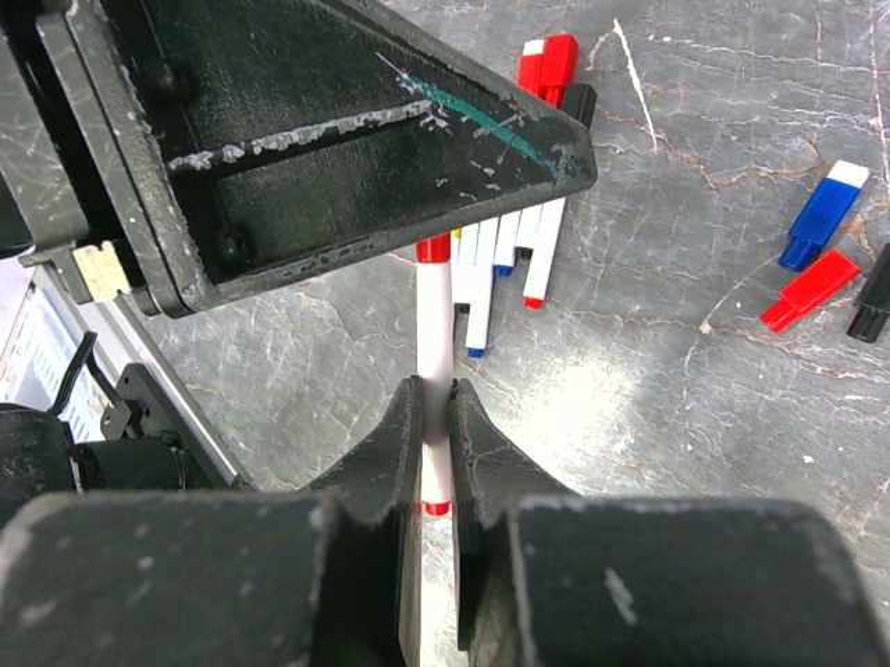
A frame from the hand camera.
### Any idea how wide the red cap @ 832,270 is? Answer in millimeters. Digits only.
12

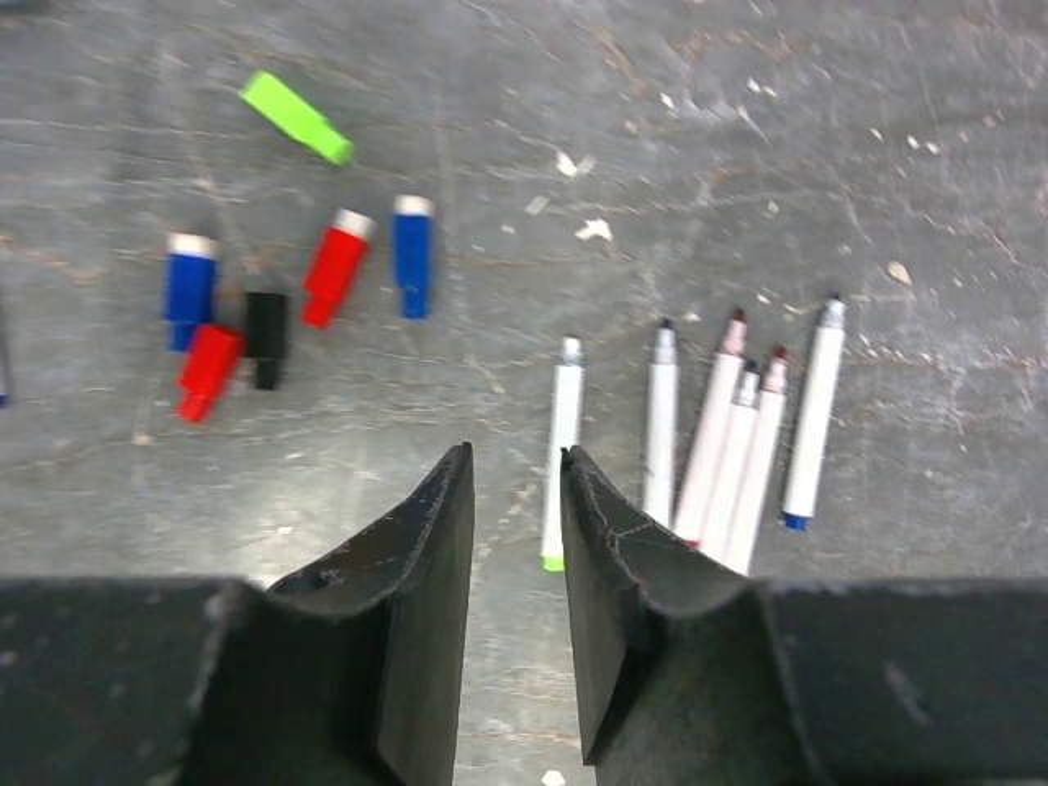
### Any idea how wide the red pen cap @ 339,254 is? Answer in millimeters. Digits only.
14

